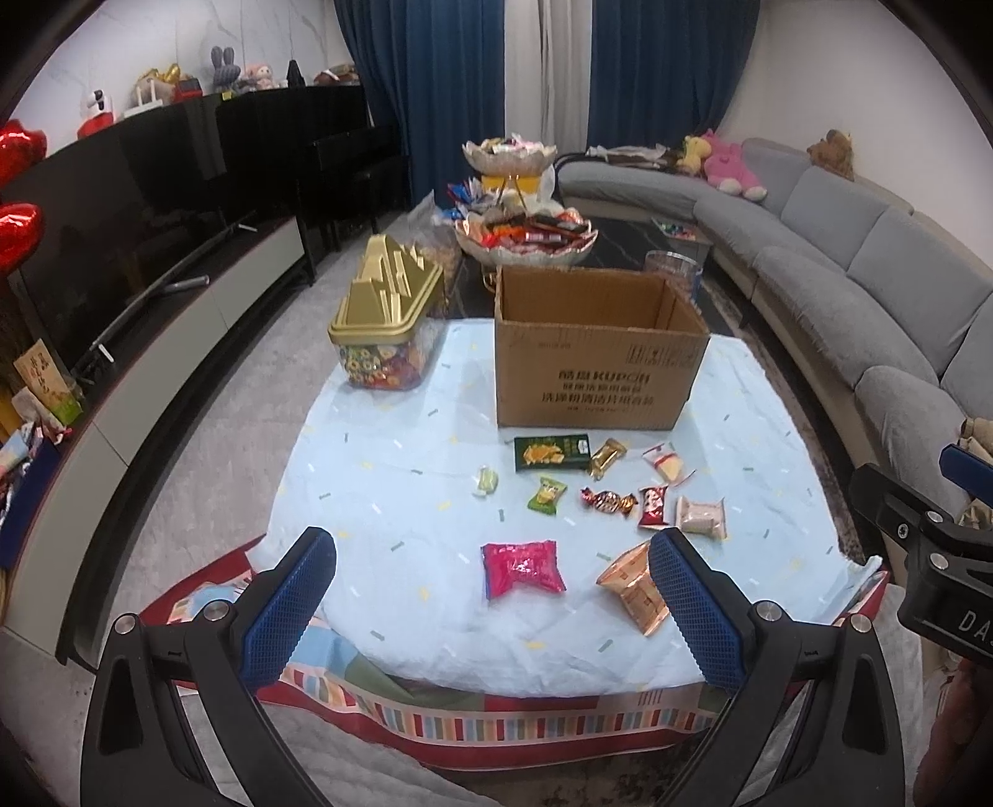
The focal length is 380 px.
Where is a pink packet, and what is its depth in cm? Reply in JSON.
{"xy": [522, 568], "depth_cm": 32.3}
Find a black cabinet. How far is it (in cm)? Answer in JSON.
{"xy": [295, 130], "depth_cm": 138.7}
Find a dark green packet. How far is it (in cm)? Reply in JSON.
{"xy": [550, 451], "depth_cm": 42.9}
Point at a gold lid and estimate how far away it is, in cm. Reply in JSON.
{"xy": [384, 323], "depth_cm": 45.6}
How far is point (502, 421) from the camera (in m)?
0.46
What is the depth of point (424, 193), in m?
2.38
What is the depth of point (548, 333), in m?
0.36
